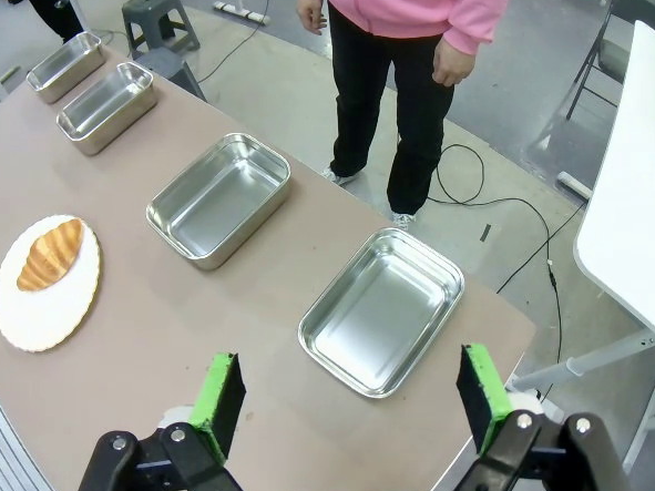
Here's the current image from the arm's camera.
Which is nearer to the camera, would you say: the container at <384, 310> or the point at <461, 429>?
the point at <461, 429>
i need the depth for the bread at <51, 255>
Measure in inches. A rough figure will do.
about 19 inches
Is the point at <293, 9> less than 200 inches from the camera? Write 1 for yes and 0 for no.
1
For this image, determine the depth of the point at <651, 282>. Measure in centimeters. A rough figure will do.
about 51 centimeters
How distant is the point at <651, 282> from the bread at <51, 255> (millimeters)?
about 941 millimeters
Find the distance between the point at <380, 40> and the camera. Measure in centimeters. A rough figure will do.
about 91 centimeters
